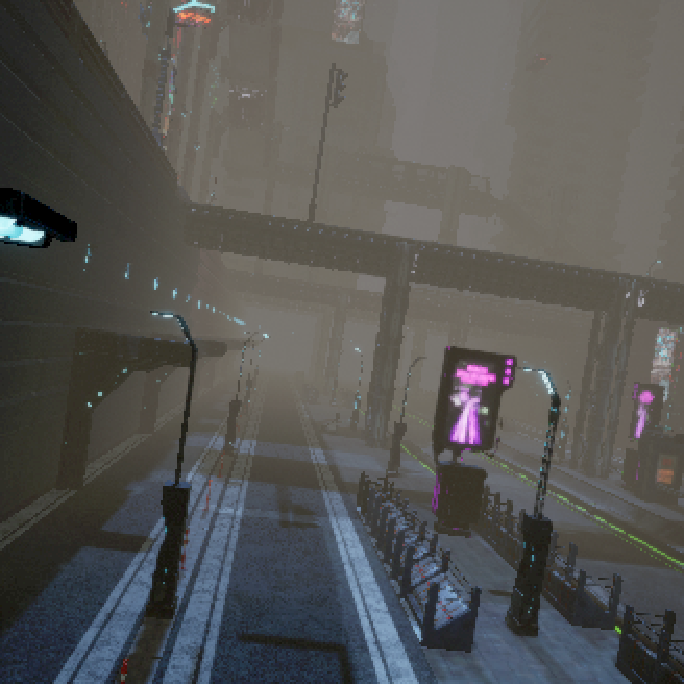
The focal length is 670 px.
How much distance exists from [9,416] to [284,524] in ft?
27.4

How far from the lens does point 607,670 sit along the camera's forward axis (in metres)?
12.9

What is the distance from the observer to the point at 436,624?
42.6 feet

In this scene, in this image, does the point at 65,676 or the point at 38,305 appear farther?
the point at 38,305

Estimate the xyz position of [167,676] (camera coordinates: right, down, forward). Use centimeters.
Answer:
(-274, 529, 1018)

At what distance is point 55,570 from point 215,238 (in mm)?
26378

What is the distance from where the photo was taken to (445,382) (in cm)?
2156

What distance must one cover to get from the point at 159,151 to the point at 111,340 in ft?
44.5

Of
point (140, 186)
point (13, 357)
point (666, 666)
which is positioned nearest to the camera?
point (666, 666)

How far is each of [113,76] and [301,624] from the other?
1847 cm

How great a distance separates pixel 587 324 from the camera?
7570 cm

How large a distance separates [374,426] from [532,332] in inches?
1663

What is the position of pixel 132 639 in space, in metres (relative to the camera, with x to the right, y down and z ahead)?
(-3.63, 5.17, 11.21)

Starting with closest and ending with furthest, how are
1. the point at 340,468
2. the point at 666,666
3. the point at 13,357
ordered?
the point at 666,666 → the point at 13,357 → the point at 340,468

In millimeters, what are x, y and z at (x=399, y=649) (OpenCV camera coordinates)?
(1082, 5859, 12363)

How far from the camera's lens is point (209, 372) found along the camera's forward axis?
203 feet

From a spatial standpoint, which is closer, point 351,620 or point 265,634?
point 265,634

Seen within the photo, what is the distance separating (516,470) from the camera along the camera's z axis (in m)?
43.8

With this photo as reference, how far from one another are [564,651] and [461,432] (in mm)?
8945

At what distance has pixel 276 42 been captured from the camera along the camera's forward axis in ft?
224

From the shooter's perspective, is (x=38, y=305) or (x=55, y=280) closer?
(x=38, y=305)

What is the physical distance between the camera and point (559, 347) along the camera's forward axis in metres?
79.5

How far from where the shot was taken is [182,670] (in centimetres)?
1038
